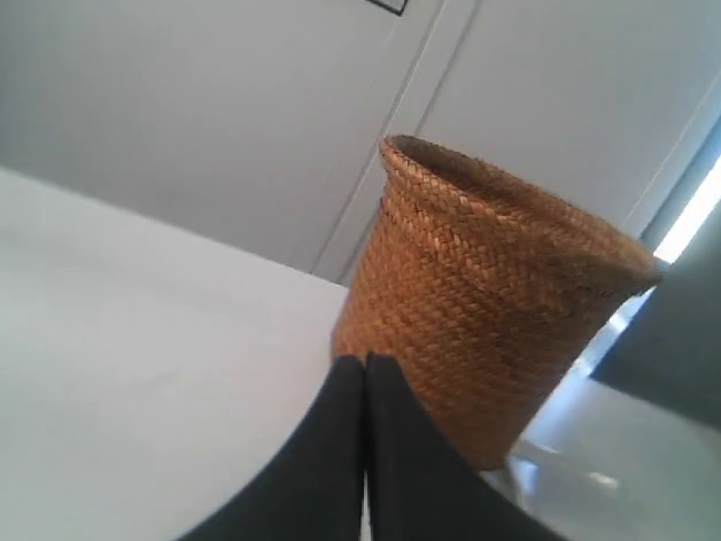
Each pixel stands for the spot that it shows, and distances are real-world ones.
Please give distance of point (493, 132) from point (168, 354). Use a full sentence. The real-world distance between point (493, 132) and point (168, 354) is approximately 80.6 cm.
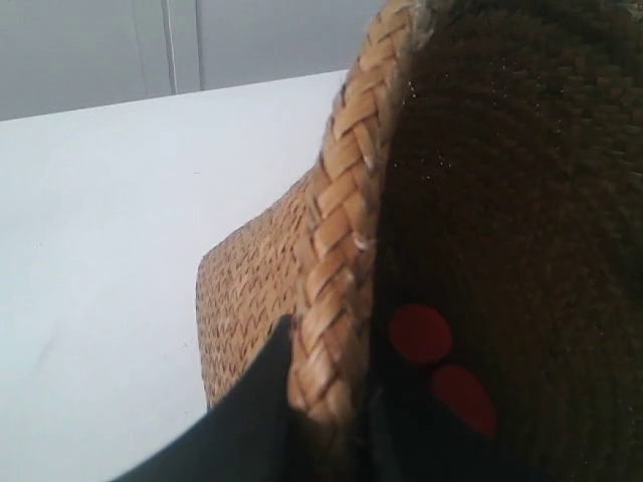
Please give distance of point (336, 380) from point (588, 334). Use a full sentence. The real-world distance between point (336, 380) and point (588, 334) is approximately 15.5 cm.
